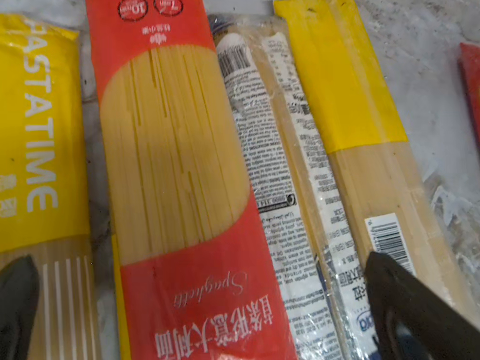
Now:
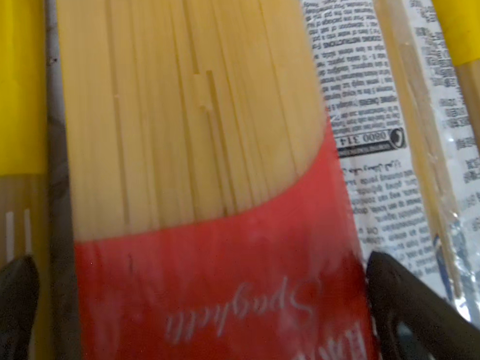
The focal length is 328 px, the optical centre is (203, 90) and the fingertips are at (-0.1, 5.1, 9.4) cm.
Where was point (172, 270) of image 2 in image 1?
[173, 273]
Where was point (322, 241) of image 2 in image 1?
[247, 253]
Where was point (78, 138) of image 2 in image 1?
[122, 211]
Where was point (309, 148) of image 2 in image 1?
[239, 208]
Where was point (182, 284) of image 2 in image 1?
[178, 280]
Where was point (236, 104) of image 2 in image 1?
[202, 188]
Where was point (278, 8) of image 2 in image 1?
[222, 136]
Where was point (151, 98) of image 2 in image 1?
[161, 187]
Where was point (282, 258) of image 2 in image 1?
[227, 262]
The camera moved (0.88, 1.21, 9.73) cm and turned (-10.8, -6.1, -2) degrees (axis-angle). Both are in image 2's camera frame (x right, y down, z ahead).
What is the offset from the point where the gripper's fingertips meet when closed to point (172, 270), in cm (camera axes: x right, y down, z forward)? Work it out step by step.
Same point in image 1: (173, 273)
Lens distortion: small, but non-square pixels can throw off triangulation
Depth by eye ~ 7.7 cm
Right of the camera ~ -0.7 cm
Down from the camera ~ 3.9 cm
Offset = (right, down, depth) - fingertips = (-0.7, 3.9, 7.7) - (-0.1, 5.1, 9.4) = (-0.6, -1.2, -1.7) cm
Would closing now pinch that exact spot? maybe
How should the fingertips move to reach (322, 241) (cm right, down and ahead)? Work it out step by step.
Same point in image 1: (247, 253)
Lens distortion: small, but non-square pixels can throw off triangulation
Depth by eye ~ 8.4 cm
Right of the camera ~ 3.0 cm
Down from the camera ~ 3.6 cm
Offset = (right, down, depth) - fingertips = (3.0, 3.6, 8.4) - (-0.1, 5.1, 9.4) = (3.1, -1.5, -1.0) cm
Would closing now pinch that exact spot? maybe
